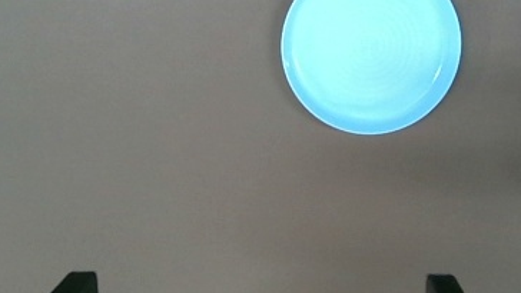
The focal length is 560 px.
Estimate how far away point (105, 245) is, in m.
0.640
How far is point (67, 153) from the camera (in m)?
0.623
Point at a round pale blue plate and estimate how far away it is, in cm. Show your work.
Pixel: (372, 26)
Edges: (281, 45), (460, 45)
Size in pixels = 460 − 281 = 179 px
Physical size ≈ 18.6 cm
Distance = focal length × physical size / size in pixels = 560 × 18.6 / 179 = 58.2 cm
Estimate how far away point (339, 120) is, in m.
0.597
